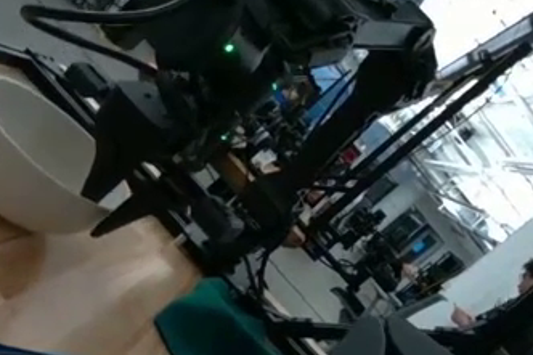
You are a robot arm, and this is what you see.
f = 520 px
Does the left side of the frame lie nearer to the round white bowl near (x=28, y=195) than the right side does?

Yes.

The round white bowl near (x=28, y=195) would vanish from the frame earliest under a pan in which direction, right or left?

Right.

